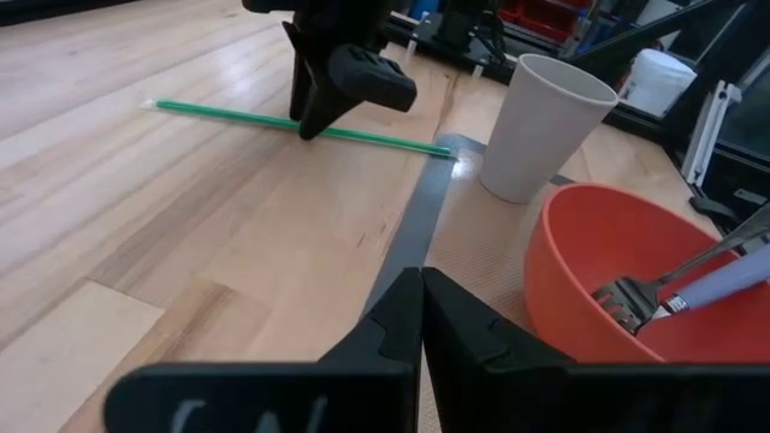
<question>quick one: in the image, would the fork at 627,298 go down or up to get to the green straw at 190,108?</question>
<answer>up</answer>
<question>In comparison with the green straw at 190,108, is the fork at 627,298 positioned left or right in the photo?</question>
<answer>right</answer>
